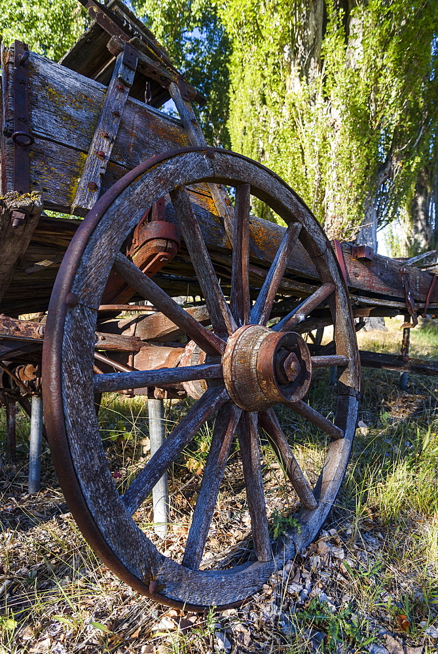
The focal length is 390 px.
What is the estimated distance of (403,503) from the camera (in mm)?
2275

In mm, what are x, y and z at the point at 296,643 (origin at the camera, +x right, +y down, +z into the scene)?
(283, 1150, 1406)

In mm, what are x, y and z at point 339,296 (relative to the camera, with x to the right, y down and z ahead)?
(709, -179, 2279)

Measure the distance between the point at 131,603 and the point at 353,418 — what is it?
1.43 metres

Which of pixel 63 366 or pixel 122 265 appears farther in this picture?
pixel 122 265

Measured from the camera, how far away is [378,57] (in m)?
6.59

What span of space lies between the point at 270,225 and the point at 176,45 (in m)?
11.2

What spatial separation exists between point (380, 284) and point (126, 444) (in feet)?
7.68

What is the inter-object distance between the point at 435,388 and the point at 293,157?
16.3 feet

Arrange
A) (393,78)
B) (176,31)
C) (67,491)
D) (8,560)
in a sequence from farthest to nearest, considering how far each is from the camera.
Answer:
(176,31)
(393,78)
(8,560)
(67,491)

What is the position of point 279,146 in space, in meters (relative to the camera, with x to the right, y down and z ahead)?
(1.18, -3.49, 7.47)

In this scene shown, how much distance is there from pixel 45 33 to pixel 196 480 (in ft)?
34.5

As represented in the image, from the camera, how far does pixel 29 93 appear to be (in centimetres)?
146

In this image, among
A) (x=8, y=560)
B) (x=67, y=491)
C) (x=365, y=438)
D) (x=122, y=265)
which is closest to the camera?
(x=67, y=491)

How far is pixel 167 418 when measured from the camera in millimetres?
3676

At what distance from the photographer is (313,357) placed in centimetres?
204

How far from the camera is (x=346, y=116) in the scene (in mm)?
6652

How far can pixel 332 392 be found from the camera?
429 centimetres

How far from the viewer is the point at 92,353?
1139mm

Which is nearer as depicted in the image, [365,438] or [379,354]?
[365,438]

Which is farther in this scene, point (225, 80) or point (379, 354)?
point (225, 80)

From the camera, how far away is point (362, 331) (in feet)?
29.8

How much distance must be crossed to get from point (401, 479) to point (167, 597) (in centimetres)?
169
